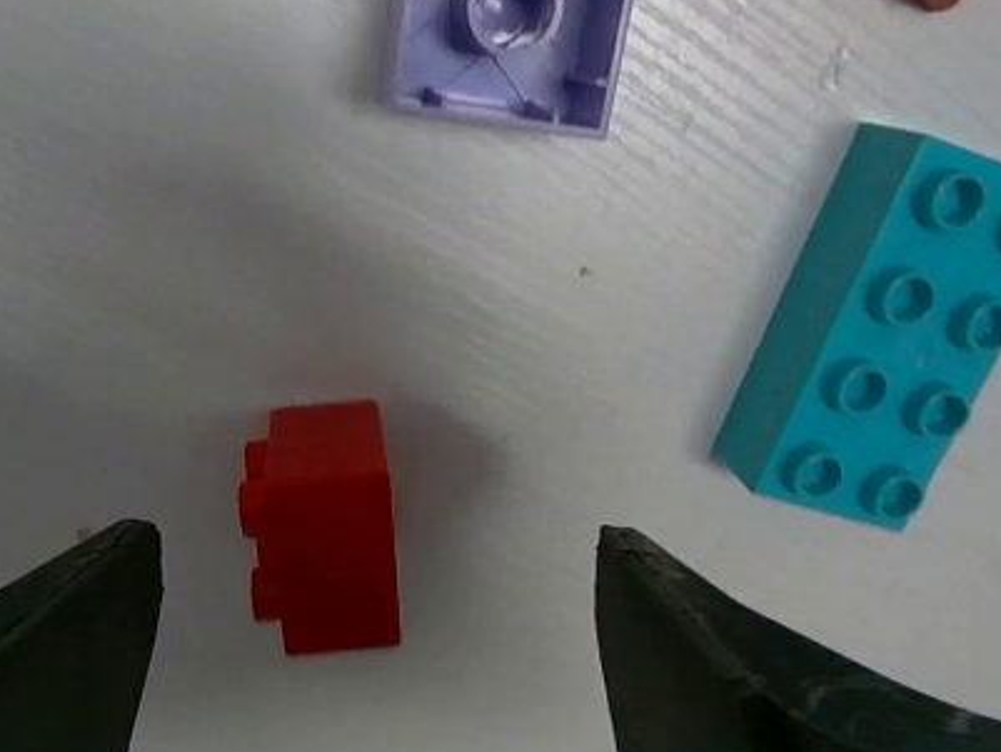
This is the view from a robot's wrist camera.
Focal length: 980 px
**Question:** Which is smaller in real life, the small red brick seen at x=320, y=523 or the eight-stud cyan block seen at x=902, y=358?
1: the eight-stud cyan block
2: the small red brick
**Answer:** 2

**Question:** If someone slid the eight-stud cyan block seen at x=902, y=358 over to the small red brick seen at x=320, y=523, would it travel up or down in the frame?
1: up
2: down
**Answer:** 2

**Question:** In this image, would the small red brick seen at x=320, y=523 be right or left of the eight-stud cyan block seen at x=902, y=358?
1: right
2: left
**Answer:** 2

